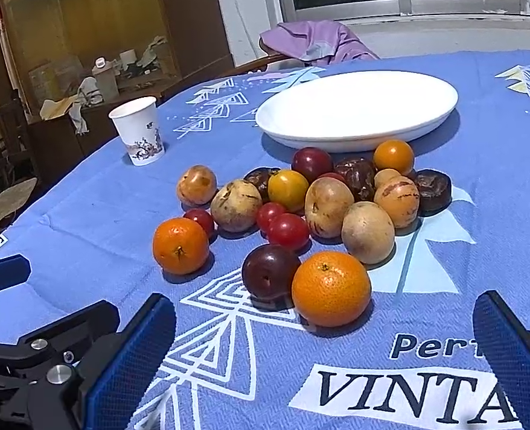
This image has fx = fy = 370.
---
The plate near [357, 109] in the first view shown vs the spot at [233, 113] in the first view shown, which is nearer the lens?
The plate near [357, 109] in the first view shown

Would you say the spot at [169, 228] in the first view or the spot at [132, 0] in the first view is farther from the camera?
The spot at [132, 0] in the first view

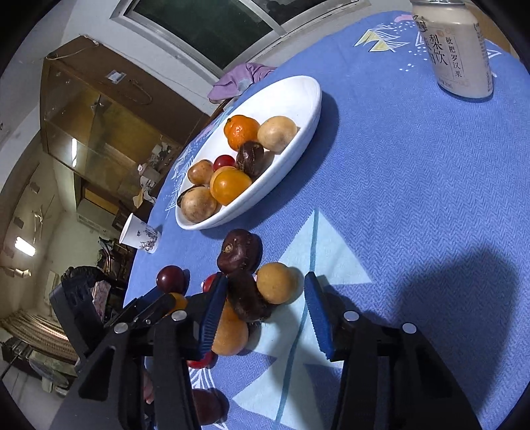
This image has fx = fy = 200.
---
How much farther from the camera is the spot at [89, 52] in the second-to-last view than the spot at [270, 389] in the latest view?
1396 millimeters

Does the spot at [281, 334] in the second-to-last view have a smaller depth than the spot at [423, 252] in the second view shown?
No

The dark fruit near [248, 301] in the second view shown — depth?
123 millimeters

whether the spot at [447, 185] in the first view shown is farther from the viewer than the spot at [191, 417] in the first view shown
Yes

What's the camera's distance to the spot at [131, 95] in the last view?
854 millimeters

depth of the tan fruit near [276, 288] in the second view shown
123 millimeters

